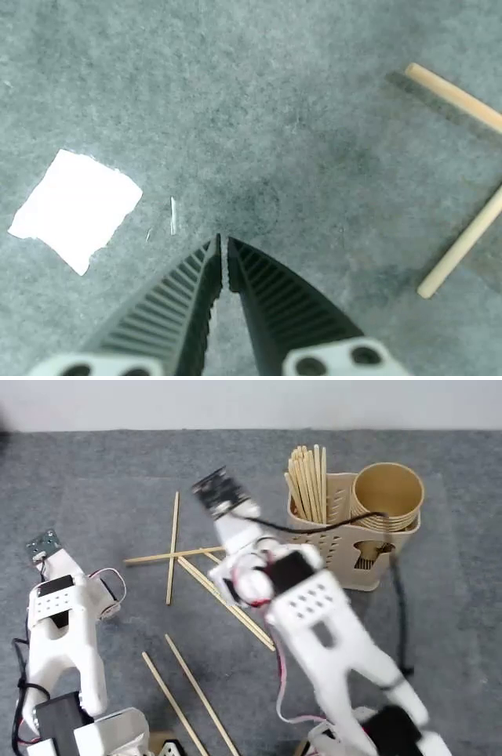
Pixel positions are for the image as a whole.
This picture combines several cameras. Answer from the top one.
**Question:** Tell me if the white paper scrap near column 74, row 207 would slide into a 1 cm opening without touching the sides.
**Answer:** No.

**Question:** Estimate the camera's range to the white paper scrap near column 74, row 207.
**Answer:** 0.135 m.

